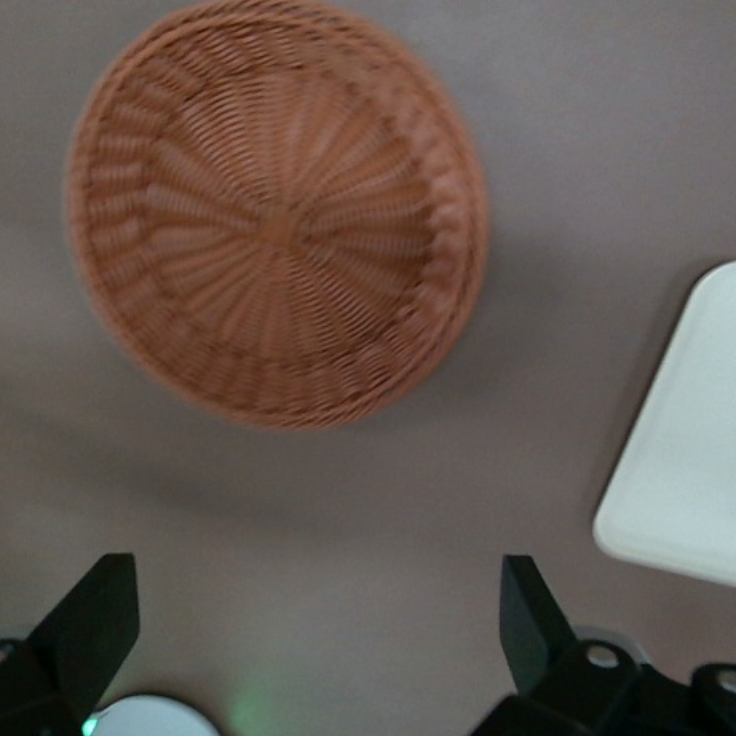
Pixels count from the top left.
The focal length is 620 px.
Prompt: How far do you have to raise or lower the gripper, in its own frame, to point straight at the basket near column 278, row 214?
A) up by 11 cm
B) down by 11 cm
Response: A)

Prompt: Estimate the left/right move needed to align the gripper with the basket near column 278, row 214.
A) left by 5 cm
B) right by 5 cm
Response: A)

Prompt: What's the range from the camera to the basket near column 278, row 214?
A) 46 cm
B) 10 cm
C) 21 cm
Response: A)

